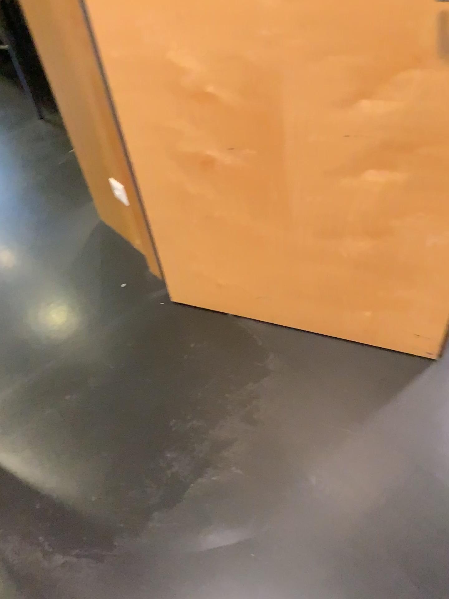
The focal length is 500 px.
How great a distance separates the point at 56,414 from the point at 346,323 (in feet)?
3.20

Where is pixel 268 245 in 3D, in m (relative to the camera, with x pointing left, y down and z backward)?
(-0.14, -0.14, -1.48)

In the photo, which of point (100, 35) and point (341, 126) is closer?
point (341, 126)

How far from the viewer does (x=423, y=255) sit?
130 centimetres

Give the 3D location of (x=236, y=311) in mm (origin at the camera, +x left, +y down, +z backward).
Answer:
(-45, 64, -1759)

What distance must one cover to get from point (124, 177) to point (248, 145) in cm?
63

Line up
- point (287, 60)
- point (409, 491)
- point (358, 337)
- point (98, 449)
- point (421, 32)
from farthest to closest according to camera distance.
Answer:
point (358, 337), point (98, 449), point (409, 491), point (287, 60), point (421, 32)

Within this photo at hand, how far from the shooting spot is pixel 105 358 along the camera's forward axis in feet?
5.65

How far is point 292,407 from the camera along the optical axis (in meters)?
1.50

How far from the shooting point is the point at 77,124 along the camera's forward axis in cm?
187

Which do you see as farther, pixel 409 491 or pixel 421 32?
pixel 409 491

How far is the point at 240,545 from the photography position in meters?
1.24

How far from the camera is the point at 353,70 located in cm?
103

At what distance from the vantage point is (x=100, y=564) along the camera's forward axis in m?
1.25

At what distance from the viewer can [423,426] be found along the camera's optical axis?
1.40 metres

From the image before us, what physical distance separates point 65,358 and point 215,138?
95 centimetres

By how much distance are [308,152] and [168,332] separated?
2.76 feet

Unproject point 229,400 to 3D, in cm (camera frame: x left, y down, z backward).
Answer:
(-2, 33, -154)

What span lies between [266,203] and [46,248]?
1234 mm

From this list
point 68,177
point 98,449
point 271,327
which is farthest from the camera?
point 68,177

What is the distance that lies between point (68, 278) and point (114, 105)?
0.91 metres

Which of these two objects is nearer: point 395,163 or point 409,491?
point 395,163

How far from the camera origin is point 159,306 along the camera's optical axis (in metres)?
1.87
